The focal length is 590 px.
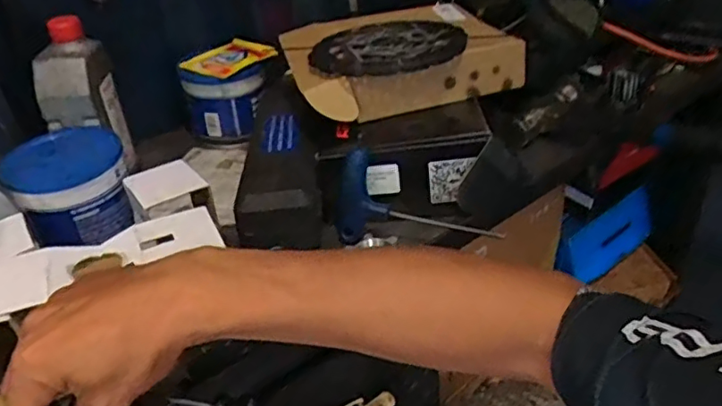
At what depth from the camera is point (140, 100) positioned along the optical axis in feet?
2.433

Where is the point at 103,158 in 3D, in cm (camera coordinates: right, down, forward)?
(-23.9, -4.1, 54.5)

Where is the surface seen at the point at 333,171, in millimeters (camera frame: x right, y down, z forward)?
(-24, -28, 527)

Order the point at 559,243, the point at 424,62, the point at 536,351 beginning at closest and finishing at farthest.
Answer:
1. the point at 536,351
2. the point at 424,62
3. the point at 559,243

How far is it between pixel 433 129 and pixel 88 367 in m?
0.369

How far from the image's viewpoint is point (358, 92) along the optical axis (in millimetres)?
554

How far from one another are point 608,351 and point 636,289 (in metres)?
0.728

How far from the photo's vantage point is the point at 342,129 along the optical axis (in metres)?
0.566

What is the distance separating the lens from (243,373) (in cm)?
46.7

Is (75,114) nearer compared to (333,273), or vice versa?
(333,273)

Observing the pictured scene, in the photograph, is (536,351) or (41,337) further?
(536,351)

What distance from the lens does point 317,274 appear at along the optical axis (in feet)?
1.178

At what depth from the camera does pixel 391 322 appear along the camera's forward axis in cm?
35.3

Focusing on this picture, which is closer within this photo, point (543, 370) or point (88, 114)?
point (543, 370)

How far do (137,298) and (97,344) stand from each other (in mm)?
32

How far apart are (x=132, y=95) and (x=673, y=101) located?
67.1 cm

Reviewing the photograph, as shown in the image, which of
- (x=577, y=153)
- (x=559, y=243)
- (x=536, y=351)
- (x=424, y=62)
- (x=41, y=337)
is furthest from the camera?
(x=559, y=243)

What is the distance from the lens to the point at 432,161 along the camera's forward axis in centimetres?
53.1

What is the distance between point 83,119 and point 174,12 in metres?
0.209

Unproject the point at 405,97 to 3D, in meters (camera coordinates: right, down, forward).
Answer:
(0.043, -0.101, 0.568)

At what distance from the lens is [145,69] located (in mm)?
727

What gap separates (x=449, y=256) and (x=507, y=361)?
75 millimetres

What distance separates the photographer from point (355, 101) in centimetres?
55.7
